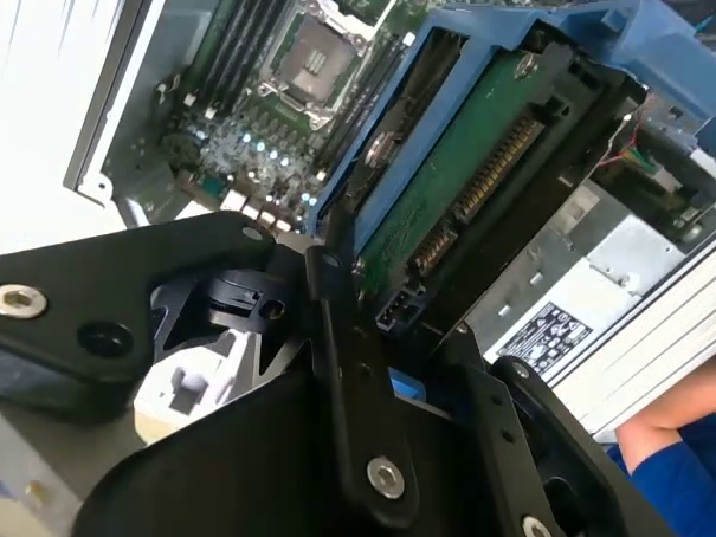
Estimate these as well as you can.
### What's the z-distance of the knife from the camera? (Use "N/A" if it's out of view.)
N/A

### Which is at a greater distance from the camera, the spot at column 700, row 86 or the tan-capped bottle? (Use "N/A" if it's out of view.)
N/A

### What is the distance between the camera and the spot at column 304, row 15?
40.7 centimeters

### I want to know how far the spot at column 517, row 155 is from the spot at column 567, row 474.
6.8 centimeters

